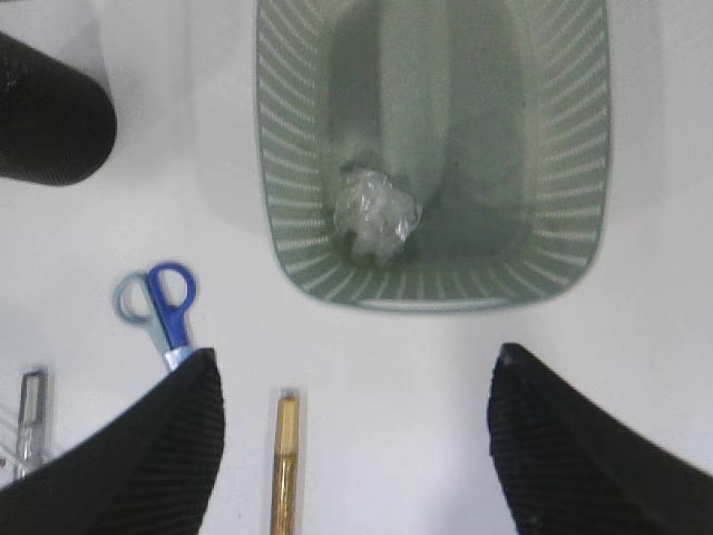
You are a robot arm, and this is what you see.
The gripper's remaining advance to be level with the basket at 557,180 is 7.2 in.
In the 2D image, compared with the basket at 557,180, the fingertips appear lower.
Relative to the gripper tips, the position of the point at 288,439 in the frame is lower.
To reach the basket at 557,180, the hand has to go right.
